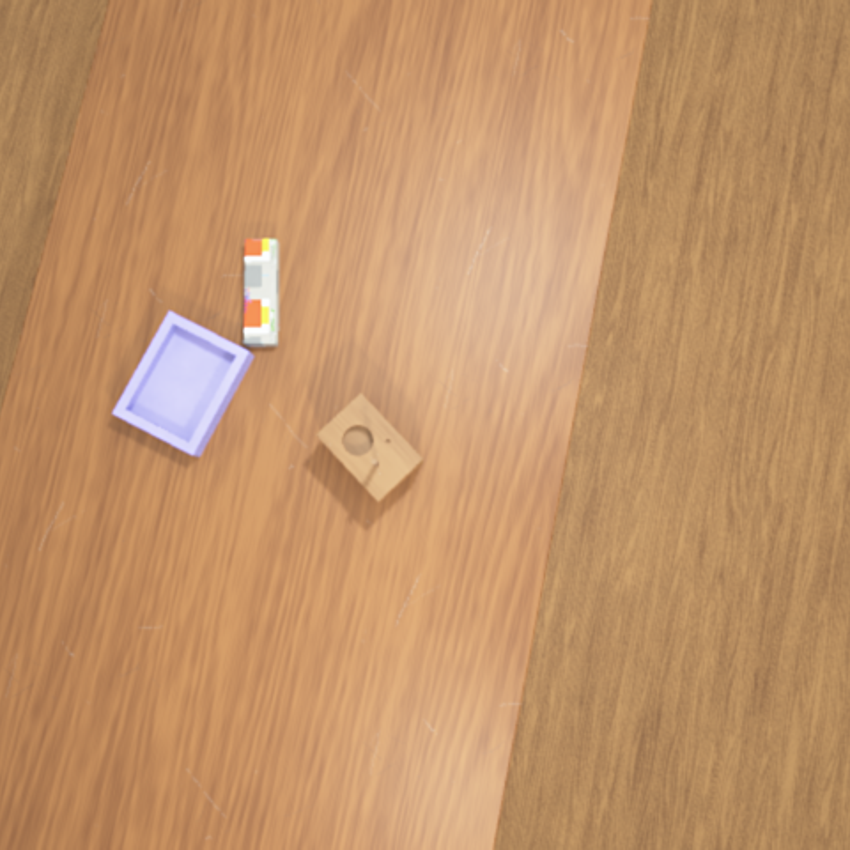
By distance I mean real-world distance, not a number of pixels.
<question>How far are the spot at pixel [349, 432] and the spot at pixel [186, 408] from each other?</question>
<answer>6.5 inches</answer>
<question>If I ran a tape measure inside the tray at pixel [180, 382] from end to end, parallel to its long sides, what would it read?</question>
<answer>3.6 inches</answer>
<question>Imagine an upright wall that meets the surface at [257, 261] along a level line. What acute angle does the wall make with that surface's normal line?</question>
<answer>0 degrees</answer>
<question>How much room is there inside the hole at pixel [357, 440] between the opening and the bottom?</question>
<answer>0.4 inches</answer>
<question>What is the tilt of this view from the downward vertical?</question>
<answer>6 degrees</answer>
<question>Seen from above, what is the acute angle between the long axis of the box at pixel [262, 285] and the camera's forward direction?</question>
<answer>5 degrees</answer>
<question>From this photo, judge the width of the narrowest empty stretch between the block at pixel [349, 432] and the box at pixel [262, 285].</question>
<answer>3.8 inches</answer>
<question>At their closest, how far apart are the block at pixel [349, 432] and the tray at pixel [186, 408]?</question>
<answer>3.8 inches</answer>
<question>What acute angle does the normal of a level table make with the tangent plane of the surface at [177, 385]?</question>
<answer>90 degrees</answer>
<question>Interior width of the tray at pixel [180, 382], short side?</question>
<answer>2.7 inches</answer>
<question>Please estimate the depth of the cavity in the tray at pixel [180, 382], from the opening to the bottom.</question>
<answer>0.6 inches</answer>
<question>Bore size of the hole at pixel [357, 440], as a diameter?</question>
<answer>1.1 inches</answer>
